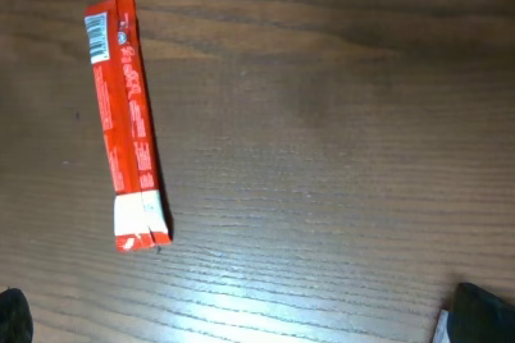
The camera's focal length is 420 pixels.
delta to the barcode (gripper frame) ... Left 87 mm, up 49 mm and forward 204 mm
the red stick packet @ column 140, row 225 horizontal side vs hand ... Left
the red stick packet observed depth ... 253 mm
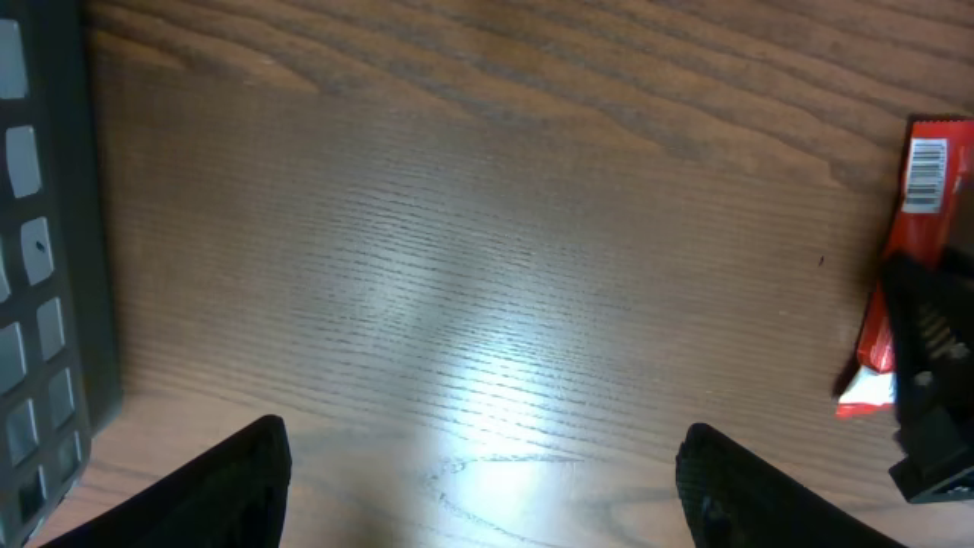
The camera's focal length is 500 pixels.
delta to the barcode (gripper frame) ... Right 200 mm, up 25 mm and forward 155 mm
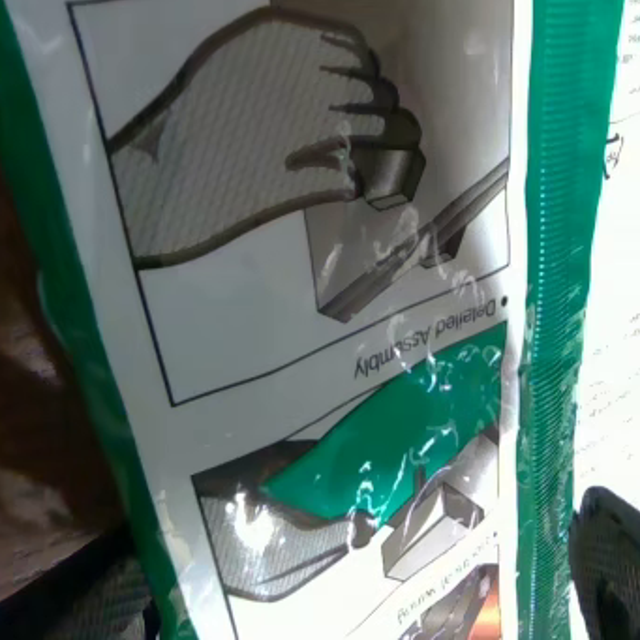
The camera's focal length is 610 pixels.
delta to the package @ column 301, row 136 (gripper frame) ... Left 8 mm, up 58 mm and forward 2 mm
